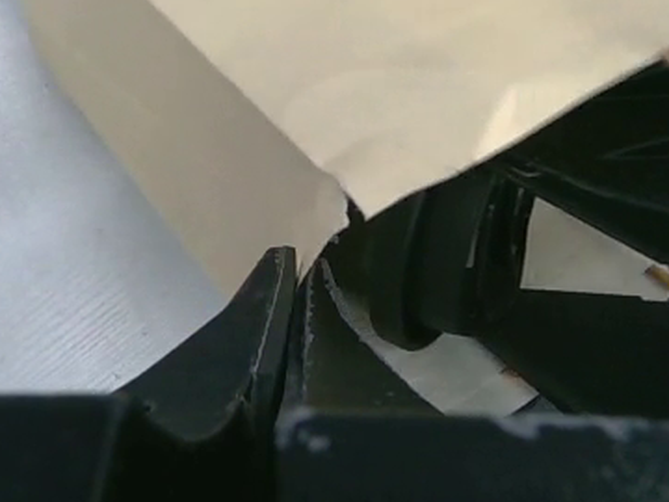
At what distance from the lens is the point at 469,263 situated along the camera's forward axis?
20.2 centimetres

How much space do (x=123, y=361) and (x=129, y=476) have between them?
356 mm

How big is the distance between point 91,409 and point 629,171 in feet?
0.480

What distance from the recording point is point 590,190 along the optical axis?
154 millimetres

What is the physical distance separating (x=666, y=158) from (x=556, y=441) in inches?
5.66

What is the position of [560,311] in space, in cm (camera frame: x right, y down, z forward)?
(6.9, 1.8, 22.6)

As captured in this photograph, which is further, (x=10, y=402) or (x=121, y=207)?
(x=121, y=207)

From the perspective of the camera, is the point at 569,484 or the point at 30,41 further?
the point at 30,41

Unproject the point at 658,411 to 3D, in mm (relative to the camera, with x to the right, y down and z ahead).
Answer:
(86, 42, 199)

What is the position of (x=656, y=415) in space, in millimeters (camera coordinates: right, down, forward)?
(85, 43, 198)

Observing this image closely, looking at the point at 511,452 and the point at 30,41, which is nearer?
the point at 511,452

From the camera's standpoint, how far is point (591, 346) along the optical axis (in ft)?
0.707

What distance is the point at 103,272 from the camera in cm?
37.0

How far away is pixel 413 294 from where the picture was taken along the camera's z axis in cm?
21.1

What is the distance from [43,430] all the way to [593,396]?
19.3 centimetres

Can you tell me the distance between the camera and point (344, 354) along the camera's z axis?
94 millimetres

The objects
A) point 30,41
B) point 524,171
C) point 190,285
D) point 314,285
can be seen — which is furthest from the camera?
point 190,285

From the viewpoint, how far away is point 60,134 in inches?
13.97

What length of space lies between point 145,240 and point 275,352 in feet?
0.979

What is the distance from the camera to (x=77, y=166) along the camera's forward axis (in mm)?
359

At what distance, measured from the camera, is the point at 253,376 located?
3.38 inches

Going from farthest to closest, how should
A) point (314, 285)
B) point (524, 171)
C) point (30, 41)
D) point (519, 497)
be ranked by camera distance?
point (30, 41) > point (524, 171) > point (314, 285) > point (519, 497)

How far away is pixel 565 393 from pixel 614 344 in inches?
0.89
